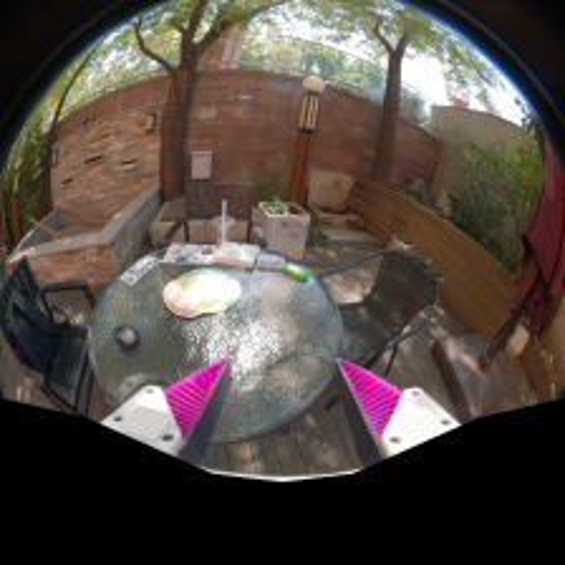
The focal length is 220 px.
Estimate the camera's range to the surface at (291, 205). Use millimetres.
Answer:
about 2370 mm
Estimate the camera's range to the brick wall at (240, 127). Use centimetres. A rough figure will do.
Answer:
about 284 cm
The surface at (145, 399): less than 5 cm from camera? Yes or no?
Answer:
no
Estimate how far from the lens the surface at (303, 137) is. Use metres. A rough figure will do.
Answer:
about 2.05 m
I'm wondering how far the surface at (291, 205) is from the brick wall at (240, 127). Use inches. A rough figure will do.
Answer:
about 73 in
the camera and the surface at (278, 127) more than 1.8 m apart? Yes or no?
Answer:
yes
